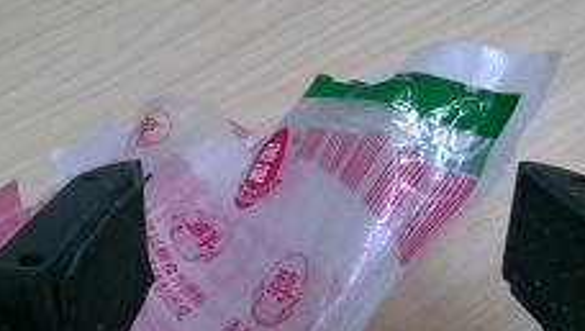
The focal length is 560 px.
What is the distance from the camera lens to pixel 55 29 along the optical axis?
1.012 feet

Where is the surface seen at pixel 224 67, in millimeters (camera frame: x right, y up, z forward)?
(-32, 45, 263)

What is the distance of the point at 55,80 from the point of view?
28.0cm

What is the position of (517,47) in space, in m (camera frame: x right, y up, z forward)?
(0.095, 0.050, 0.237)

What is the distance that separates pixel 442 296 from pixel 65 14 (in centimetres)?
25.8

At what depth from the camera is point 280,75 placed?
0.25 metres

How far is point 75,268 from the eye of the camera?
7.2 cm

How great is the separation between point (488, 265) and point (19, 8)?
29.6cm

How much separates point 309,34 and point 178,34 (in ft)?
0.22

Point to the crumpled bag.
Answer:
(314, 224)

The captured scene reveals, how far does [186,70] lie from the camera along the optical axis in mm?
267

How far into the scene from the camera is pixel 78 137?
248 millimetres

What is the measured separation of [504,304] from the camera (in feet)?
0.56

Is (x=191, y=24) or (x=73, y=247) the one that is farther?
(x=191, y=24)

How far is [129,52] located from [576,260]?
0.808 feet

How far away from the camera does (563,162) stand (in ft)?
0.65

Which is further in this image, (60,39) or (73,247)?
(60,39)

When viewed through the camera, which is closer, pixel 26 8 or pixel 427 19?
pixel 427 19
